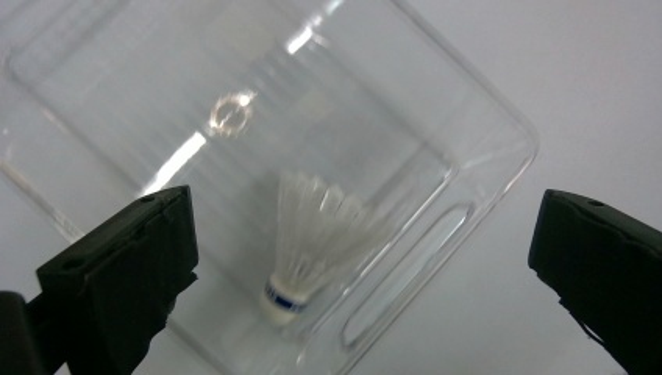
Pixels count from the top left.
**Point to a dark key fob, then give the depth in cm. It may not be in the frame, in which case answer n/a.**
n/a

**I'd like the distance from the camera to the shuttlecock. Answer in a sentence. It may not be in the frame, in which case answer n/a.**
The shuttlecock has a depth from the camera of 20.1 cm.

